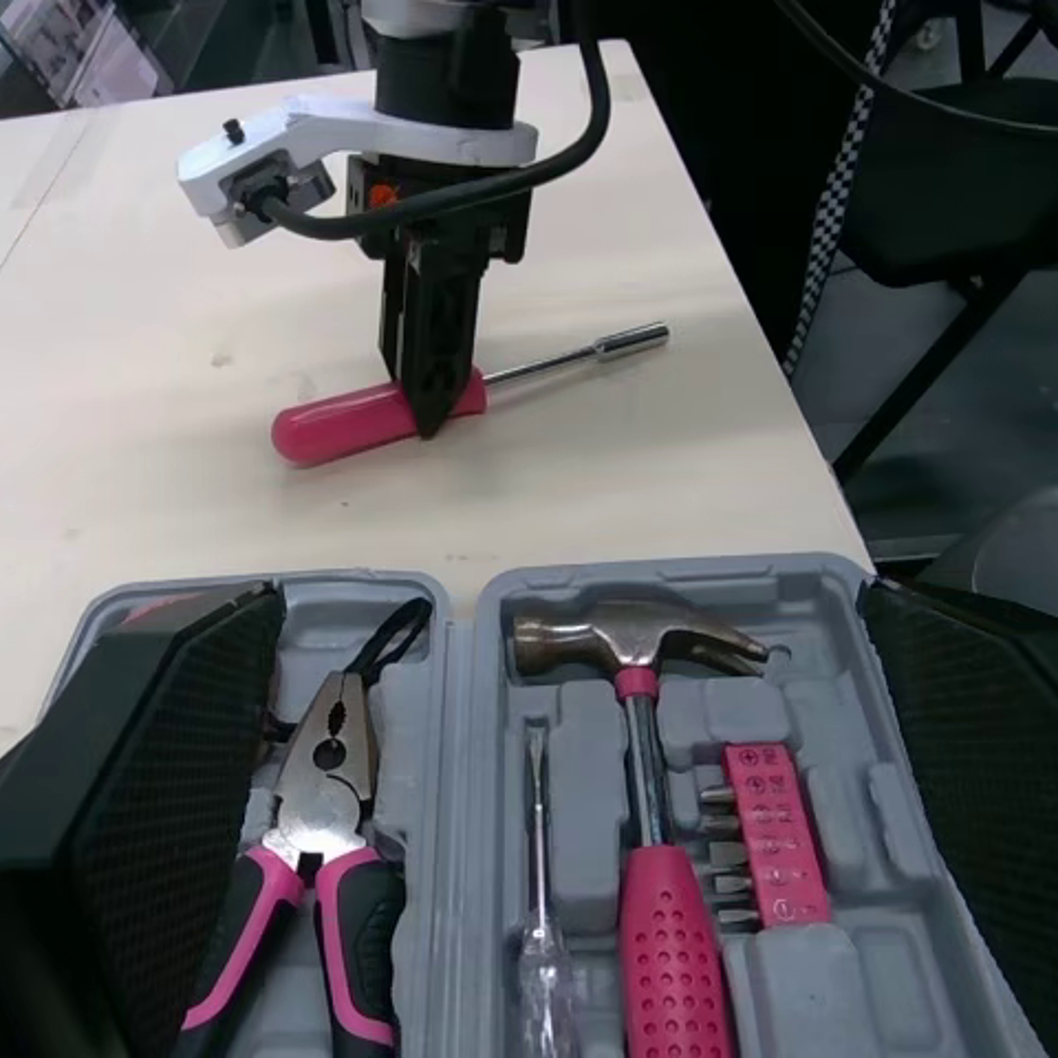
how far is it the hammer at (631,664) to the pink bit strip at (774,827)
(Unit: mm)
58 millimeters
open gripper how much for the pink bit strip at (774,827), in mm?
17 millimeters
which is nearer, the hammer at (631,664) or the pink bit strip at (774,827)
the pink bit strip
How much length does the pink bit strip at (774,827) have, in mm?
44 millimeters
